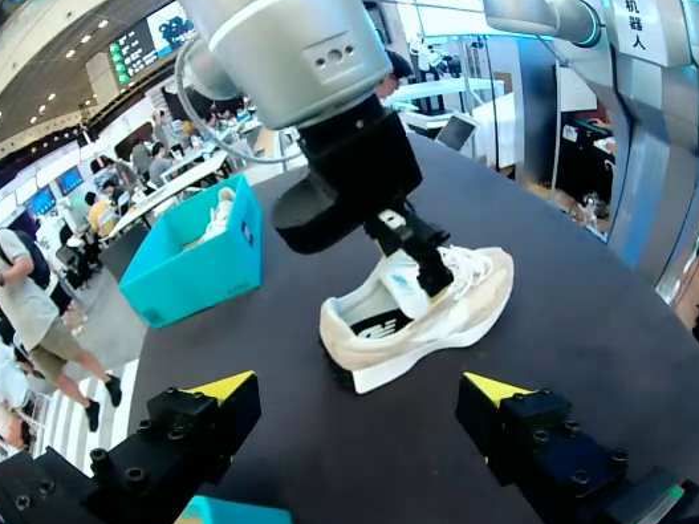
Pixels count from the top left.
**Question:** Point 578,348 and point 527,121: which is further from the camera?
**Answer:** It's point 527,121.

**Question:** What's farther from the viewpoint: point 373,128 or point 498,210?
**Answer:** It's point 498,210.

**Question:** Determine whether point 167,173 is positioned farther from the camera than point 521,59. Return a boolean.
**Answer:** True

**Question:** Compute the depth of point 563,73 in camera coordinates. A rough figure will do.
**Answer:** Point 563,73 sits about 107 centimeters away.

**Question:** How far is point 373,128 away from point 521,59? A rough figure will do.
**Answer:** Straight line: 199 centimeters.

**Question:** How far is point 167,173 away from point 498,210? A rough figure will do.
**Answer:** Roughly 338 centimeters.

